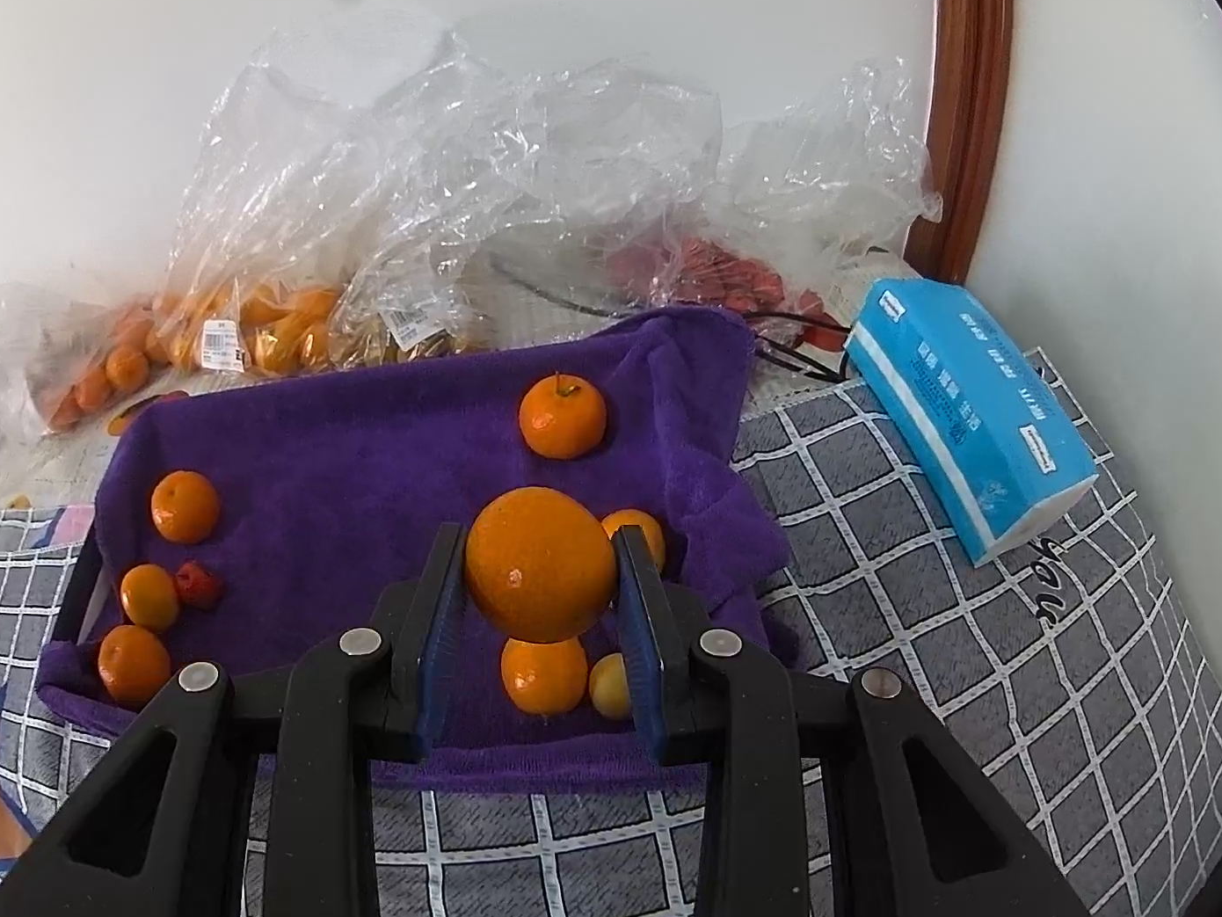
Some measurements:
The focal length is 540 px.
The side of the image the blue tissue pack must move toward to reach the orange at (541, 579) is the left.
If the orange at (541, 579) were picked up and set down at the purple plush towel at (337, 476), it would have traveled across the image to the left.
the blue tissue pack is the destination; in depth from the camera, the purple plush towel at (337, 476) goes closer
